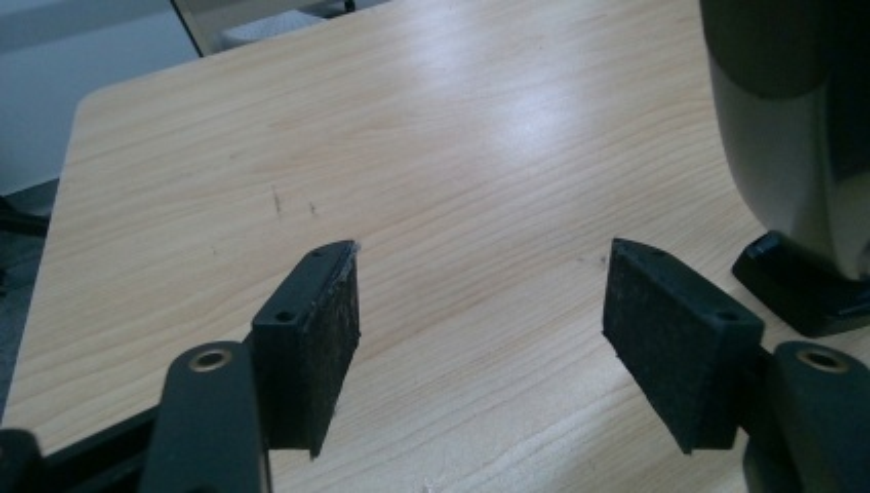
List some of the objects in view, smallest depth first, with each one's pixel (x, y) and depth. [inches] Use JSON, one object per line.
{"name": "black plastic object", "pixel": [218, 418], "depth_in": 2.7}
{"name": "black plastic object", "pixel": [684, 342], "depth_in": 3.7}
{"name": "black plastic object", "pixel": [815, 302], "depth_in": 7.1}

